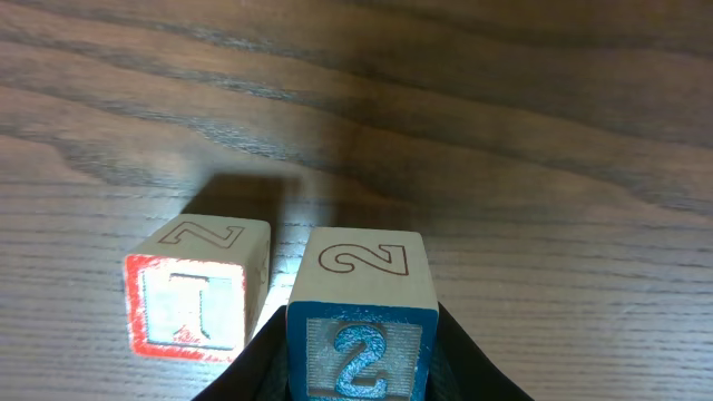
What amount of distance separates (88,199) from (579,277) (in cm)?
16.7

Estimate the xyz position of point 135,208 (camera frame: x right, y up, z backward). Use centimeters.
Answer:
(-7.0, -0.3, -11.6)

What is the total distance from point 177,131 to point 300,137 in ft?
0.122

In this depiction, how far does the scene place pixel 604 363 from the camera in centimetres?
13.7

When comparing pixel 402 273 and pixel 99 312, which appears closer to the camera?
pixel 402 273

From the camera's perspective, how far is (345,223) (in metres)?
0.119

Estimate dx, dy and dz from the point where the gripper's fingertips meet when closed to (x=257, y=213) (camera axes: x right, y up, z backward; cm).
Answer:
(-3.1, 3.0, -2.2)

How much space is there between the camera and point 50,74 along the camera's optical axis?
0.104 metres

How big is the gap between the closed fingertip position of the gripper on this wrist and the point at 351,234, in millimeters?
25

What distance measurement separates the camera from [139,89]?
106 millimetres

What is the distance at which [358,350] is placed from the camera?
7.5 cm

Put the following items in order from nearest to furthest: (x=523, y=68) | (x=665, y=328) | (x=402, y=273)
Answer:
1. (x=402, y=273)
2. (x=523, y=68)
3. (x=665, y=328)

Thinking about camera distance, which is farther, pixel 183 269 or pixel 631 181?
pixel 631 181

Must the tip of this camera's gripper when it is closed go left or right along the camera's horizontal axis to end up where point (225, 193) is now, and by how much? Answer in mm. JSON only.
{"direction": "left", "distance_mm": 40}

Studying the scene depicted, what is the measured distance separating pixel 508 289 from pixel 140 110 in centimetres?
13.3

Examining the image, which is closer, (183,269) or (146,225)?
(183,269)

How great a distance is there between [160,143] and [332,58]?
0.058 metres

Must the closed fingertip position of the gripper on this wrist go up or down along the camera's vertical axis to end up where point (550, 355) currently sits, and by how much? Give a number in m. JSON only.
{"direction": "down", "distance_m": 0.025}

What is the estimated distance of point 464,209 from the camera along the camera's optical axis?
0.388ft

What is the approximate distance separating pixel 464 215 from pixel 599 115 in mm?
51

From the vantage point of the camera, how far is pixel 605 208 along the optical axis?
0.392ft

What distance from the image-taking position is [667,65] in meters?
0.107

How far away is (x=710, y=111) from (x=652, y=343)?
85 mm

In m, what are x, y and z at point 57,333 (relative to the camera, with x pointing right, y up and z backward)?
(-0.106, -0.048, -0.128)

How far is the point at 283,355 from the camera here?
7.5cm

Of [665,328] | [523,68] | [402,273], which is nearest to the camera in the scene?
[402,273]

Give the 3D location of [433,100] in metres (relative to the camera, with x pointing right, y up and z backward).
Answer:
(0.024, 0.029, -0.108)
